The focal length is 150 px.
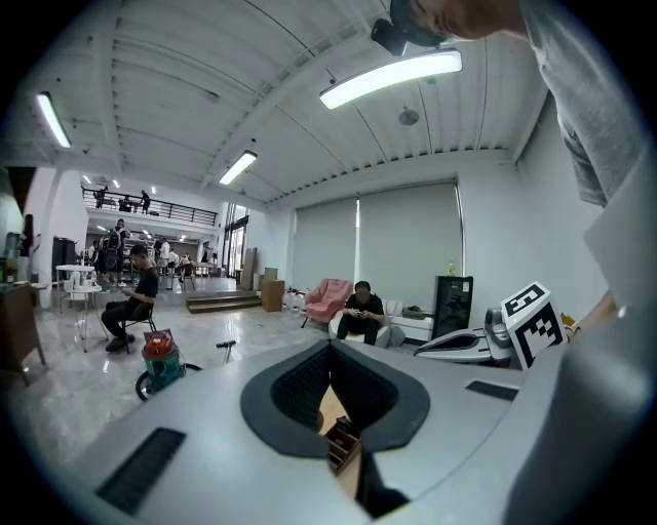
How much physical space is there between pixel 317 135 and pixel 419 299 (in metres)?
2.87

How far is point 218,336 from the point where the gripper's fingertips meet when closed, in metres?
2.50

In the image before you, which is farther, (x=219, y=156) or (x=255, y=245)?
(x=255, y=245)

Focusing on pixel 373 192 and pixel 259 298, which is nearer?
pixel 373 192

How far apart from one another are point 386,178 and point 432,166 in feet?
2.52

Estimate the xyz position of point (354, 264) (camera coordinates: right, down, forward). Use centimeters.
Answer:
(53.2, -2.4, 290.5)

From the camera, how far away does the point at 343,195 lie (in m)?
3.02

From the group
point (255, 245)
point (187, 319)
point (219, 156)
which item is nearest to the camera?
point (219, 156)

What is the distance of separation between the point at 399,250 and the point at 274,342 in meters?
2.39

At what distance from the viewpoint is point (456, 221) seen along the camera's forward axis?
1.91 m

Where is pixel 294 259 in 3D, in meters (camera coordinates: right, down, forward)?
(-0.815, -0.135, 3.835)

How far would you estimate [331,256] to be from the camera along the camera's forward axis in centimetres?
322.4

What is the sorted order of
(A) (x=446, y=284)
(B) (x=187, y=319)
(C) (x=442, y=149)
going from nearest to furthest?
(A) (x=446, y=284), (C) (x=442, y=149), (B) (x=187, y=319)

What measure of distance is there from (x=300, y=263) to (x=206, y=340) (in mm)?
2521

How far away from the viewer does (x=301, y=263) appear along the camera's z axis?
369.2 centimetres

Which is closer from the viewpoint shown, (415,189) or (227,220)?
(415,189)

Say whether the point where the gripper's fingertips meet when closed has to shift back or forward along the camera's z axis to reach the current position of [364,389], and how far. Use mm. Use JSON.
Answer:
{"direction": "back", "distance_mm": 33}

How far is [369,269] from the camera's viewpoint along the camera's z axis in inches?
107.69

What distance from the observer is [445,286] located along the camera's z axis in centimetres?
144.7

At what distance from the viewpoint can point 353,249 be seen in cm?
293.4

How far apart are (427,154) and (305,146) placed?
6.254ft

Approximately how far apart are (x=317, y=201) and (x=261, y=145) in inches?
67.59

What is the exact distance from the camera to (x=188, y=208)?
166.91 inches

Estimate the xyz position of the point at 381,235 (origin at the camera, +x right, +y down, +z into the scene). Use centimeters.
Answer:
(96.7, -53.1, 262.5)

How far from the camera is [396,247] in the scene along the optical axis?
8.067 feet

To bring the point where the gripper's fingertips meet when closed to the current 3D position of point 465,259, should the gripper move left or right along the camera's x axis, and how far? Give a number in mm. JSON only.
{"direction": "right", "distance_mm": 1929}

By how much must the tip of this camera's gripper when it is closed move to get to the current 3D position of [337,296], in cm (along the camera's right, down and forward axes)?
(17.3, 48.7, 249.7)
